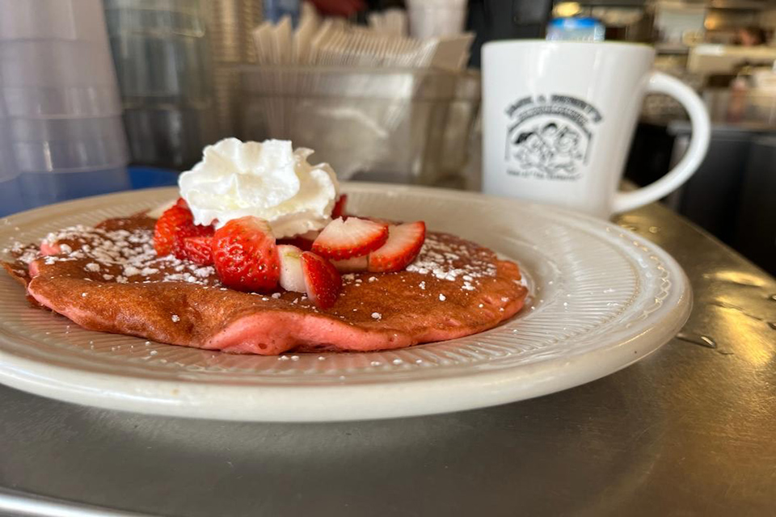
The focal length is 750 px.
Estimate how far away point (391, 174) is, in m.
0.532
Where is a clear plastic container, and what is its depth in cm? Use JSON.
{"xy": [367, 118], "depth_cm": 50.9}
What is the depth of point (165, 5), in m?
0.513
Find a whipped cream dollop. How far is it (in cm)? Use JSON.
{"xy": [260, 187], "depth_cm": 31.1}
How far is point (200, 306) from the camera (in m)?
0.250
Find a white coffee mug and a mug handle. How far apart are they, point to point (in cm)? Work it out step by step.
White coffee mug: pixel (575, 123), depth ≈ 39.2 cm
Mug handle: pixel (692, 149), depth ≈ 40.6 cm
Difference across the image ≈ 6.8 cm
Depth difference = 40.6 - 39.2 = 1.4 cm
Straight-line distance = √(difference across the image² + depth difference²) = √(6.8² + 1.4²) = 6.9 cm
